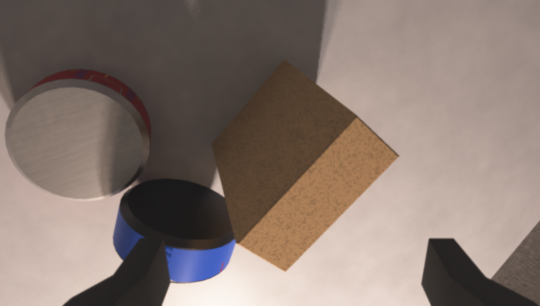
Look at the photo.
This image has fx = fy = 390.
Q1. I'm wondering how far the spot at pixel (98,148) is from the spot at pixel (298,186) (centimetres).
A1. Around 14.0 centimetres.

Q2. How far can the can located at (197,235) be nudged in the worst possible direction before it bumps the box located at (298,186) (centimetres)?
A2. Around 2.1 centimetres.

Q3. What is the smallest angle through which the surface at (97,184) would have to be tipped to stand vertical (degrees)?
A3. Around 90°.

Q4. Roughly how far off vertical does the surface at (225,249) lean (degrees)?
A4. Around 47°.

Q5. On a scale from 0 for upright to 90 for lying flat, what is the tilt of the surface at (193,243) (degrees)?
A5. Around 44°.

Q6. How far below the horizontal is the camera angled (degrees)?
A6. Around 62°.

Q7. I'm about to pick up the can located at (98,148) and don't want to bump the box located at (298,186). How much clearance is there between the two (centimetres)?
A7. Around 4.5 centimetres.

